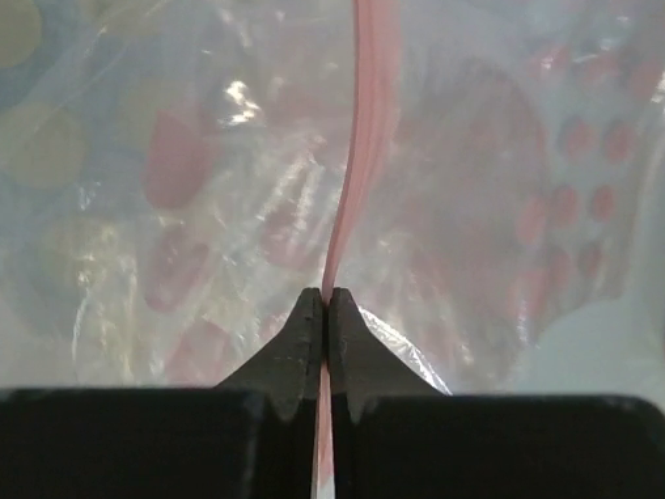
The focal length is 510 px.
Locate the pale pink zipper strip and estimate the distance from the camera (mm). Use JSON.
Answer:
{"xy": [360, 117], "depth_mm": 219}

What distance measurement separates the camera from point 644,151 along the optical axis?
33.7 cm

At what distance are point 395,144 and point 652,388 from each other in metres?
0.348

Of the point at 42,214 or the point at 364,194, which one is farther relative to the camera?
the point at 364,194

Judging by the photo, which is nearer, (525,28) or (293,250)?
(293,250)

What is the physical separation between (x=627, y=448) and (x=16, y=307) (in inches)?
7.37

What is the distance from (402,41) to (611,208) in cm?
20.2

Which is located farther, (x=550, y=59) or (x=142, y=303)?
(x=550, y=59)

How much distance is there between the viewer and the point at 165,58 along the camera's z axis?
177 millimetres

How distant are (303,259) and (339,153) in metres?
0.048

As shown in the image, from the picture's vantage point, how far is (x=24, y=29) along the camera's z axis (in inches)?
6.22

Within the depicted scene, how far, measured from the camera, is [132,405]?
35 millimetres

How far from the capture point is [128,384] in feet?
0.646

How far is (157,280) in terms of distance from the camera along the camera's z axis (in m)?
0.192

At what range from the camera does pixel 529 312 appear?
32.0 cm

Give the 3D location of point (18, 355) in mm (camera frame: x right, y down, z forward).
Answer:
(-108, 36, 176)

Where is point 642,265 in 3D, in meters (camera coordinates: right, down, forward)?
(0.223, 0.011, 0.373)

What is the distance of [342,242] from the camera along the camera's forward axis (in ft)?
0.758
